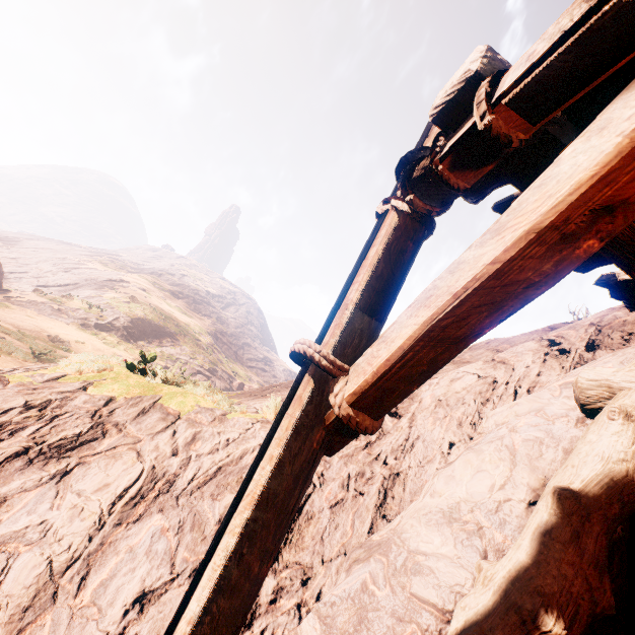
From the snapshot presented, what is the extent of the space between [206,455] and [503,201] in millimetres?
3867

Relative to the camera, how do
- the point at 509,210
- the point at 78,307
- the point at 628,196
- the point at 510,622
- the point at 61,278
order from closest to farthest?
the point at 628,196 → the point at 509,210 → the point at 510,622 → the point at 78,307 → the point at 61,278

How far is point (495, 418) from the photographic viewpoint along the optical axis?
10.6 feet

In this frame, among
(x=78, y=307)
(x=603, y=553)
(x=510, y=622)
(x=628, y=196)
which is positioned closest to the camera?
(x=628, y=196)

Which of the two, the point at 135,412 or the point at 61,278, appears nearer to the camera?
the point at 135,412

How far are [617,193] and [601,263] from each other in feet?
4.82

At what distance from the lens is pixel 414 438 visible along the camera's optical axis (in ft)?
14.4

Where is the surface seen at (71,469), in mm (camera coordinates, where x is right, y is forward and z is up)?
(-2443, 3221, -1504)

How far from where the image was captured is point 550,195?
0.87 metres

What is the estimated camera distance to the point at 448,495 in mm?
2577

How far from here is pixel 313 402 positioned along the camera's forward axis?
58.3 inches

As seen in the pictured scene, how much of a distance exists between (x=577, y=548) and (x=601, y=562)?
116mm

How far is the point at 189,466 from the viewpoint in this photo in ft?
12.0

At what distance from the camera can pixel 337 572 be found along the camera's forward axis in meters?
3.13

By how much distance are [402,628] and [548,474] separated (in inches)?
57.4

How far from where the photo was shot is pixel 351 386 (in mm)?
1386

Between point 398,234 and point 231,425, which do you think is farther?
point 231,425

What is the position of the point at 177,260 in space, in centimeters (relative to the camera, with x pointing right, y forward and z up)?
(-3444, 7932, 1412)

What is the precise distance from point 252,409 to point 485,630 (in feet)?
14.2

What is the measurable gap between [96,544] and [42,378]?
8.38ft

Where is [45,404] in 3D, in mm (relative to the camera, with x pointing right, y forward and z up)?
(-3173, 3771, -1008)

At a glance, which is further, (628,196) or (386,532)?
(386,532)

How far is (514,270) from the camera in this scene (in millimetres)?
929
